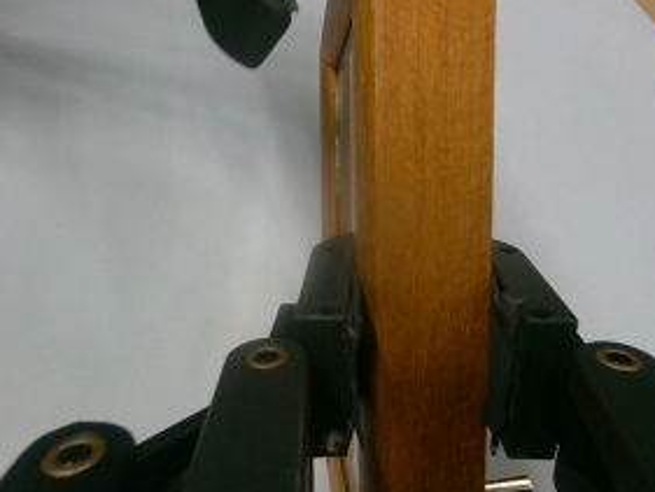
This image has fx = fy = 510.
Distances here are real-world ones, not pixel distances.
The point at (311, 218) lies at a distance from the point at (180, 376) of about 10.3 cm.
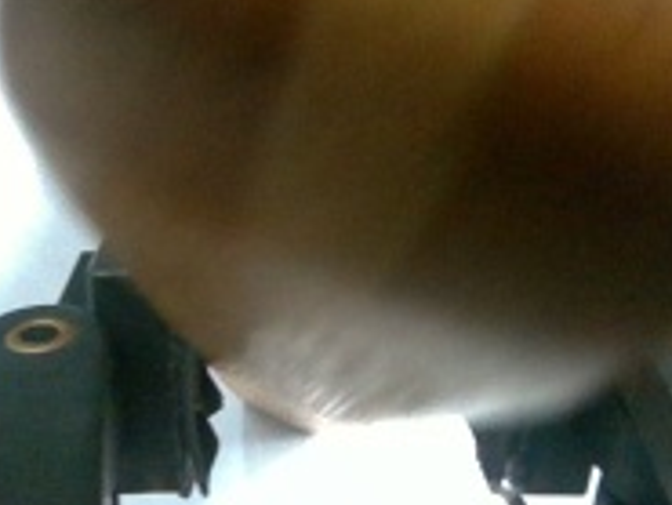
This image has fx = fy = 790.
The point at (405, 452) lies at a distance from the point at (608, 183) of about 13.8 cm.
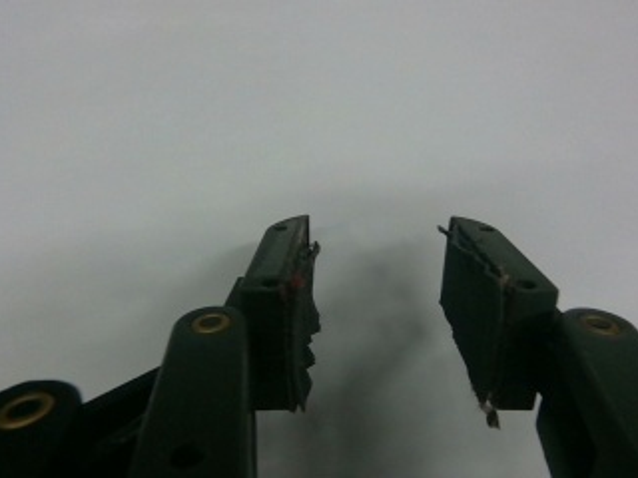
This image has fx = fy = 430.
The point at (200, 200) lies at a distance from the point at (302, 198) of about 3.6 cm.
